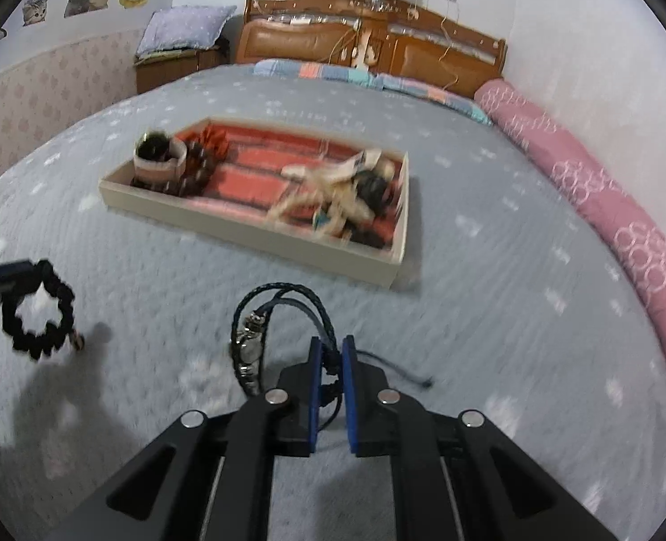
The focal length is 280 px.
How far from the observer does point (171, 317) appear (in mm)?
166

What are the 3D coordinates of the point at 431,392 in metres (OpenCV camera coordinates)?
(0.064, 0.079, 0.158)

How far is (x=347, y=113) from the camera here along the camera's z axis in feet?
2.035

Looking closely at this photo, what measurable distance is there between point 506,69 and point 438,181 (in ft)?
5.707

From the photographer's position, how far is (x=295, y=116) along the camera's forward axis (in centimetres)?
53.2

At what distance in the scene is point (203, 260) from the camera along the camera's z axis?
0.206m

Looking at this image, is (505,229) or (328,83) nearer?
(505,229)

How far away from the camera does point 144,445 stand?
0.339ft

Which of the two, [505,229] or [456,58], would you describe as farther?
[456,58]

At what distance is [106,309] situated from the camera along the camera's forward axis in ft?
0.509

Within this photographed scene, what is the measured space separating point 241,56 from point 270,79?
0.750m

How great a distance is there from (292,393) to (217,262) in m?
0.158

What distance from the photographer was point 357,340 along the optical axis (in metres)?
0.180

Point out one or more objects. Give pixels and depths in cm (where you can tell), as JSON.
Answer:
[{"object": "braided bracelet", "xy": [281, 327]}, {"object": "scrunchie", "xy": [40, 309]}, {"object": "pink bolster", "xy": [597, 193]}, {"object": "bedspread", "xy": [486, 314], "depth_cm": 21.0}]

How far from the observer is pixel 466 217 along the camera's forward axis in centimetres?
32.1

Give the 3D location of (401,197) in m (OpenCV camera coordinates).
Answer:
(0.075, -0.080, 0.289)

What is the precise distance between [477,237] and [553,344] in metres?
0.152

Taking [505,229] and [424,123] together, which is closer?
[505,229]
